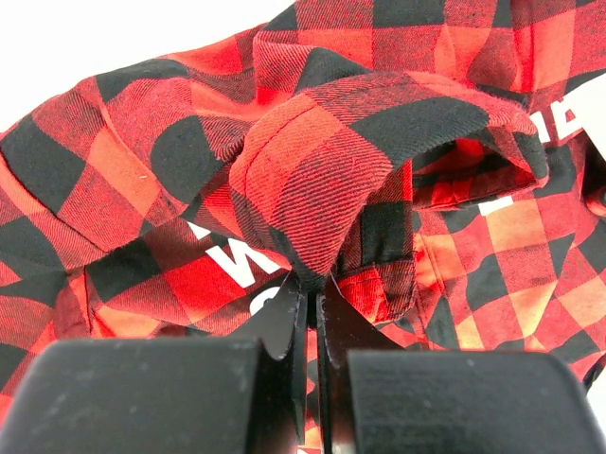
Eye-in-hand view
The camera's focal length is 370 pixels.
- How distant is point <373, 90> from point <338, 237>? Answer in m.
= 0.047
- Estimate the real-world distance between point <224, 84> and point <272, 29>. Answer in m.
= 0.032
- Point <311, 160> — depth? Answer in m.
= 0.103
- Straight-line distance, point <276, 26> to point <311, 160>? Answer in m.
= 0.092
